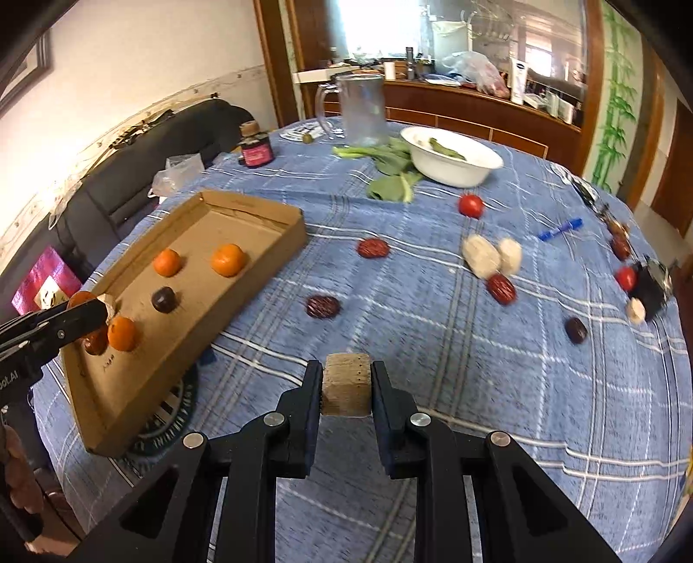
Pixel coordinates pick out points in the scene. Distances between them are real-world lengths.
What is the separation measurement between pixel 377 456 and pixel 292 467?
108mm

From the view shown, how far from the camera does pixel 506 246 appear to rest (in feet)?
0.700

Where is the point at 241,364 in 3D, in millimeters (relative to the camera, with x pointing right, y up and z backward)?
(-81, -53, -196)

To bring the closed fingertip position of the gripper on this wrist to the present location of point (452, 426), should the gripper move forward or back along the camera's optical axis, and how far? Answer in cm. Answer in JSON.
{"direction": "forward", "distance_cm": 2.3}

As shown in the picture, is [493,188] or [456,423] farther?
[493,188]

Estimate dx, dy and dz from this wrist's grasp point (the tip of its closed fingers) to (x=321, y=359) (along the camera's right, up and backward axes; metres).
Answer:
(-0.017, -0.009, -0.064)

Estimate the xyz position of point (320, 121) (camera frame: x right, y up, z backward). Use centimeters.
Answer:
(-4.0, 31.6, -39.8)

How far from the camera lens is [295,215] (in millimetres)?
256

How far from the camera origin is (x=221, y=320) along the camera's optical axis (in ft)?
0.687

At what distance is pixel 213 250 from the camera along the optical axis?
289 mm

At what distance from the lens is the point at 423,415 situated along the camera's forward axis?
0.076 m

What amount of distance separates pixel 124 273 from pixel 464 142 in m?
0.542

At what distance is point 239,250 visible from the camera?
0.818ft

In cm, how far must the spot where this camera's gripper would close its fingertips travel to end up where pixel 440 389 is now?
8.3

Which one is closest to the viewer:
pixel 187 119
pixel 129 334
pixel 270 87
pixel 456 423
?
pixel 456 423

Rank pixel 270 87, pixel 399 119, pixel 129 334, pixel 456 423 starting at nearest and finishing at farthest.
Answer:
1. pixel 456 423
2. pixel 129 334
3. pixel 399 119
4. pixel 270 87

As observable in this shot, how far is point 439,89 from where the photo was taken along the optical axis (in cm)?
64.1

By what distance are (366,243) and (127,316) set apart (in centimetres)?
28.6

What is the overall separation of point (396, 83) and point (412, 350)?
3.191 ft

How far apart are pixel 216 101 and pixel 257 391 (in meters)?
1.427

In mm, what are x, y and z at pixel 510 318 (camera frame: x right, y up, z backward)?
(145, -18, -197)

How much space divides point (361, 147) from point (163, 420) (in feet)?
1.515

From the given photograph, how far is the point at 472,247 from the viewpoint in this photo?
21.7 cm

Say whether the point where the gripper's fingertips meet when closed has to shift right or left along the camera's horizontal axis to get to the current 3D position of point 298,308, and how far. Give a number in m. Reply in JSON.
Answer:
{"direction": "left", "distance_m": 0.039}

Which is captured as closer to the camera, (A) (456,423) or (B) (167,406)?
(A) (456,423)

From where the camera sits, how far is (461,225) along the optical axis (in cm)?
26.6

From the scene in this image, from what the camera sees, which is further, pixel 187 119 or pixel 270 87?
pixel 270 87
